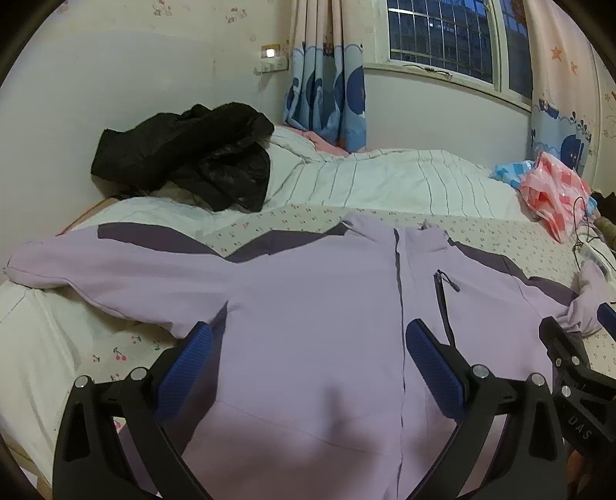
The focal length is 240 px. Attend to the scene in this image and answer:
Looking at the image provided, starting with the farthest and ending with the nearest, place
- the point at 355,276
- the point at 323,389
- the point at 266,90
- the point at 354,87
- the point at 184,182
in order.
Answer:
the point at 266,90 → the point at 354,87 → the point at 184,182 → the point at 355,276 → the point at 323,389

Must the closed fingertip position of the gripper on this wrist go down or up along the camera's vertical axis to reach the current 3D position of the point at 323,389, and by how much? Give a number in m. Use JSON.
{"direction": "down", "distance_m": 0.088}

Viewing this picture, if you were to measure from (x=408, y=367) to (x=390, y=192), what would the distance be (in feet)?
1.724

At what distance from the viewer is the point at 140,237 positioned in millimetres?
298

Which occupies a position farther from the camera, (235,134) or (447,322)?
(235,134)

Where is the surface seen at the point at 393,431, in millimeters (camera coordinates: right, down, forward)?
(75, 155, 157)

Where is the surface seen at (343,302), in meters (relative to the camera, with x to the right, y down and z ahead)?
(0.042, 0.055, 0.280)

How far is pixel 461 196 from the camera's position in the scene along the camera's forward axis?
1.941 ft

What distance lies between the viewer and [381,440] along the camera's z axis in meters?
0.151

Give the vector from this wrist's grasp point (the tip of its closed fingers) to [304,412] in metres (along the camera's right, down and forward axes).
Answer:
(-0.004, 0.103, 0.045)

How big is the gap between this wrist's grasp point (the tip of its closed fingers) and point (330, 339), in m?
0.123

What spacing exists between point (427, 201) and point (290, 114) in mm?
623

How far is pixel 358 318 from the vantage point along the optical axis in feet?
0.860

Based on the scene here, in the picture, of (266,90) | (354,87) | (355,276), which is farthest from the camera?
(266,90)

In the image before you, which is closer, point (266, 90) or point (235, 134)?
point (235, 134)

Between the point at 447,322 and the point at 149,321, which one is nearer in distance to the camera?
the point at 149,321

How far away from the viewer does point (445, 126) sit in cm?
82.1

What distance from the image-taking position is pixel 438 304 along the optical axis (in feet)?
0.917

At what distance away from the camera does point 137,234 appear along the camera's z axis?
0.986 feet

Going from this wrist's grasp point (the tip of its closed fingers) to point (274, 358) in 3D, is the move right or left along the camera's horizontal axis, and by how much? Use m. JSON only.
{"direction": "left", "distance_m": 0.034}

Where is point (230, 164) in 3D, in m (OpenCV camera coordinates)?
(-0.209, -0.245, 0.568)

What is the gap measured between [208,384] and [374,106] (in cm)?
108.9

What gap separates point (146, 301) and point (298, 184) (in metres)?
0.545

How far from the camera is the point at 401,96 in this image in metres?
0.799

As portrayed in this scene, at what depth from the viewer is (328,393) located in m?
0.191
